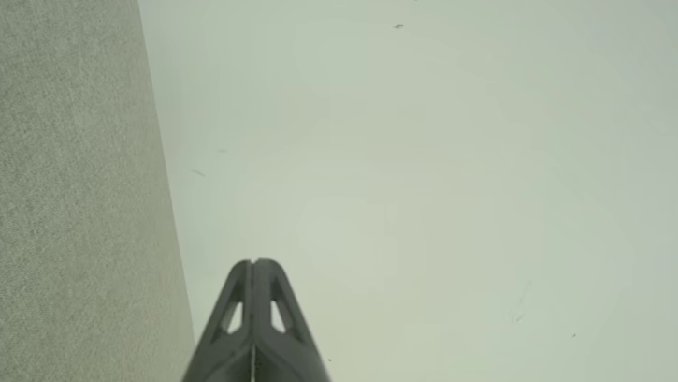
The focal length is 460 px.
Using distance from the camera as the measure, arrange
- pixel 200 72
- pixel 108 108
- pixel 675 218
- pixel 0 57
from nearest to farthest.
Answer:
pixel 0 57
pixel 108 108
pixel 200 72
pixel 675 218

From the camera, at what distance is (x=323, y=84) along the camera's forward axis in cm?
52.1

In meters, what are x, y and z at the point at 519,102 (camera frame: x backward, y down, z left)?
(-0.546, -0.092, -0.190)

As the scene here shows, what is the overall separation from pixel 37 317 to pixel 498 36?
498 millimetres

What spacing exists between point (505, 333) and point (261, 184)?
38.9 cm

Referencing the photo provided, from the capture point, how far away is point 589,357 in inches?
25.91

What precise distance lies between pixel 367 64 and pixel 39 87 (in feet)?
1.190

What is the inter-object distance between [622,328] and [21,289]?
0.707m

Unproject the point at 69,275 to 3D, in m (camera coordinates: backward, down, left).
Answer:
(-0.228, 0.046, 0.151)

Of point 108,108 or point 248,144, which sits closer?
point 108,108

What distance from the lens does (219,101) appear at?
518 millimetres

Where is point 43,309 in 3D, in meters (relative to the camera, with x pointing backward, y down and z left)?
(-0.201, 0.058, 0.149)

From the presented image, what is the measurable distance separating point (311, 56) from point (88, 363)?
1.263 ft

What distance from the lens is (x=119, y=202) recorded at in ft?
1.031

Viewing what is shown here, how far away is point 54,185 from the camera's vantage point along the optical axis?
0.719 feet

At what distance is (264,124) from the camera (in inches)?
20.83

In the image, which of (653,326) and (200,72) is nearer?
(200,72)

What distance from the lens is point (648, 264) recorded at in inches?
24.11

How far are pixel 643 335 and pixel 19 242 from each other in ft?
2.428

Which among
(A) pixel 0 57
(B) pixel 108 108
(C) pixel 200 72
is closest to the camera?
(A) pixel 0 57

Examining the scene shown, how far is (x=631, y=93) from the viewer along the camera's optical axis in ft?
1.787

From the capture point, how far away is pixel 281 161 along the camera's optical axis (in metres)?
0.543

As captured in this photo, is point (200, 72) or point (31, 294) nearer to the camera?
point (31, 294)
